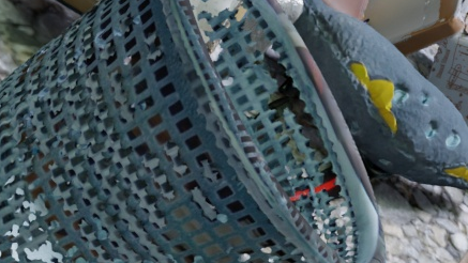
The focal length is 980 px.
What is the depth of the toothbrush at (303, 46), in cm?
96.4
